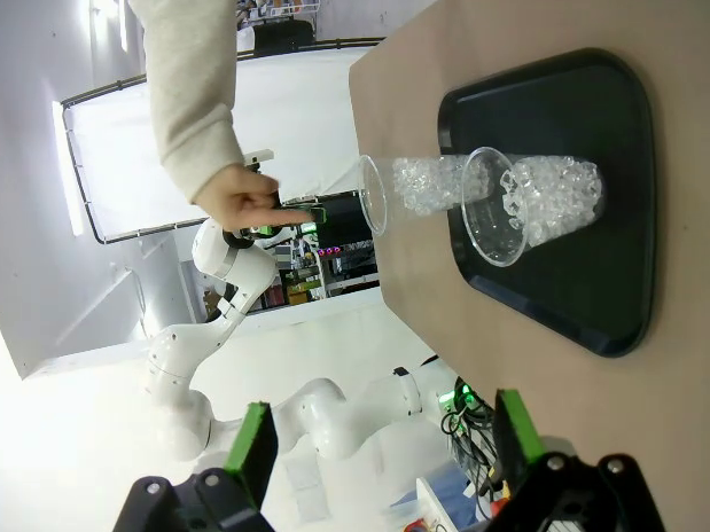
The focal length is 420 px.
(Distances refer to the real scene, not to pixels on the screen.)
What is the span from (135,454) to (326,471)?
2.305 ft

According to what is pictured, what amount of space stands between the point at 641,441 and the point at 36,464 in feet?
6.30

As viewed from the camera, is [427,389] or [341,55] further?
[341,55]

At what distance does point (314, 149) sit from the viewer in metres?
2.24

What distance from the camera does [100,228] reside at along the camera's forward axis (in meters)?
2.08

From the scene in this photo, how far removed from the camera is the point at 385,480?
135.3 centimetres

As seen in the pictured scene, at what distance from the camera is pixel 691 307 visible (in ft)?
0.82

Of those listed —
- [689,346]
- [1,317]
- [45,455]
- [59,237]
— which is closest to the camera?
[689,346]

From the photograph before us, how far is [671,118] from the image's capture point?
0.23 m

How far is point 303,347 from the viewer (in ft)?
4.39

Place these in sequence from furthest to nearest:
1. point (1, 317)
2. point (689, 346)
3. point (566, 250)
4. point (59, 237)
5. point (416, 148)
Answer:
point (59, 237) > point (1, 317) > point (416, 148) > point (566, 250) > point (689, 346)

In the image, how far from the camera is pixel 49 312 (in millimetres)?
2245

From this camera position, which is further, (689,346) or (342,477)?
(342,477)

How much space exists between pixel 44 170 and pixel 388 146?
2.77m

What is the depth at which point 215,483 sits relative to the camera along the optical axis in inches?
3.90

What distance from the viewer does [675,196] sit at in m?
0.25

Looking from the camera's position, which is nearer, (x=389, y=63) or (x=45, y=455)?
(x=389, y=63)

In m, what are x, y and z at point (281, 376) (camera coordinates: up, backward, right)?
(-0.365, -1.333, -0.242)

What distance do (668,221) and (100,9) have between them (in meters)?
4.65

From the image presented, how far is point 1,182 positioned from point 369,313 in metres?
2.42

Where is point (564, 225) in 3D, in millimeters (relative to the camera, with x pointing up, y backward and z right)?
(33, -297, 163)

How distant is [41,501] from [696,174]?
2.17 meters

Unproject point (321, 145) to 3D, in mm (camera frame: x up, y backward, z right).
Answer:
(668, -2239, -181)
